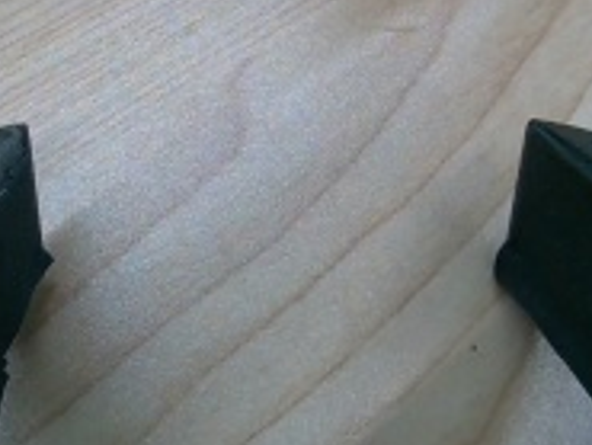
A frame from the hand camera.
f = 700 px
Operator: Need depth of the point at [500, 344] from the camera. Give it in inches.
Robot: approx. 4.3 in
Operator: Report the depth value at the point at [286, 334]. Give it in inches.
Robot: approx. 4.2 in
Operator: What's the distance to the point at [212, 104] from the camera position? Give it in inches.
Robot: approx. 4.7 in
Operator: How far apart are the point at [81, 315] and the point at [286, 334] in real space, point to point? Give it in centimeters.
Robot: approx. 3.1 cm
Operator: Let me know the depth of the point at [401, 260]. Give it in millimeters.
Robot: approx. 112 mm
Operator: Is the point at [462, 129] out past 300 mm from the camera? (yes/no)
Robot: no
